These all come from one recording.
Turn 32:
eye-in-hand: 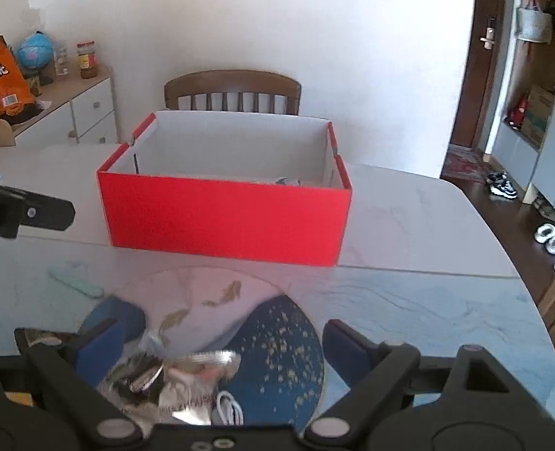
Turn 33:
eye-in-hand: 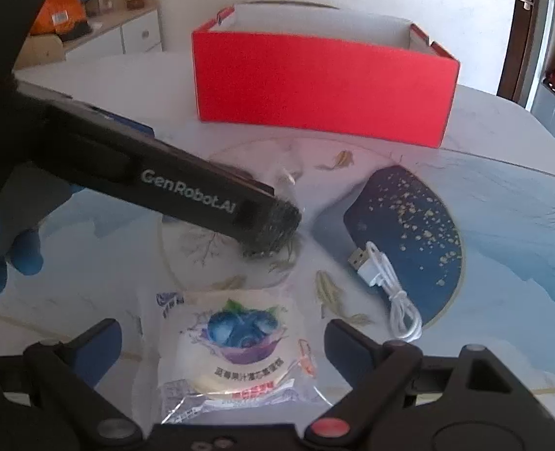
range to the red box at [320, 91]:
36 centimeters
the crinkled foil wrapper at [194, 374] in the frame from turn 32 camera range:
25 centimeters
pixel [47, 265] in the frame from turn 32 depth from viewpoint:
38 centimeters
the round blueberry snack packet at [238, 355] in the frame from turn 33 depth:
15 centimeters
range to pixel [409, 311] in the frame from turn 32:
38 centimeters
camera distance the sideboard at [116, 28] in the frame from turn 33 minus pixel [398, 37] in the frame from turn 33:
37 centimeters
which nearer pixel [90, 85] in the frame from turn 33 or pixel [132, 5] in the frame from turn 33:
Pixel [90, 85] in the frame from turn 33
